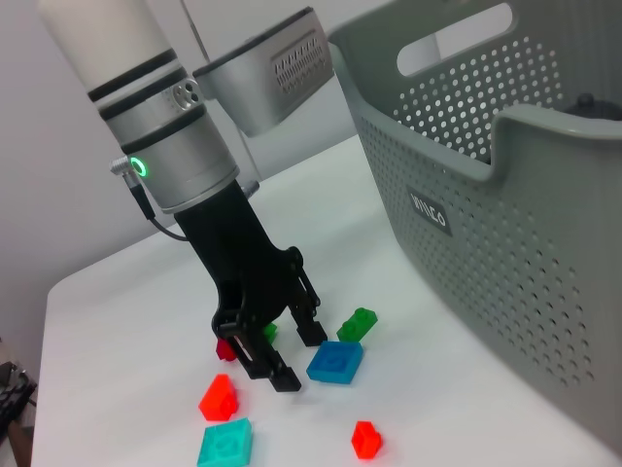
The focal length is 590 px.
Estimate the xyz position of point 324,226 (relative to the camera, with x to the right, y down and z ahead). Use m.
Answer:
(0.007, -0.011, 0.626)

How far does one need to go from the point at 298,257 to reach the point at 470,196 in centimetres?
16.4

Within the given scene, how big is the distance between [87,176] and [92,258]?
114 millimetres

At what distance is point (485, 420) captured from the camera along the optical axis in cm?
35.0

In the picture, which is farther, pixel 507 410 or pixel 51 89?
pixel 51 89

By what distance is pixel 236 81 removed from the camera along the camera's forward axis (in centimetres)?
32.5

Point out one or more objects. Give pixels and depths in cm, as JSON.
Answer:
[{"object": "blue block", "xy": [335, 362], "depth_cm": 41.9}]

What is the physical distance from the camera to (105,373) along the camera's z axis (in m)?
0.54

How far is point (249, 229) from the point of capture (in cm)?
37.5

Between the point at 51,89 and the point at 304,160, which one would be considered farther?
the point at 304,160

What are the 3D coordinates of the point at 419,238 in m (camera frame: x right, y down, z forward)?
(0.073, 0.002, 0.423)

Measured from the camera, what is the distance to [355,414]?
1.278 ft

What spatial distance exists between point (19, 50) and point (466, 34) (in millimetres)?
567

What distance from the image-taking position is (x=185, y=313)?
578mm

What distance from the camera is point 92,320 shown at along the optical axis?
63.4 cm

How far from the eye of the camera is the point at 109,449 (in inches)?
17.68

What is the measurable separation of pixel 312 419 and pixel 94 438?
0.19m

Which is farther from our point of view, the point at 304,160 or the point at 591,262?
the point at 304,160
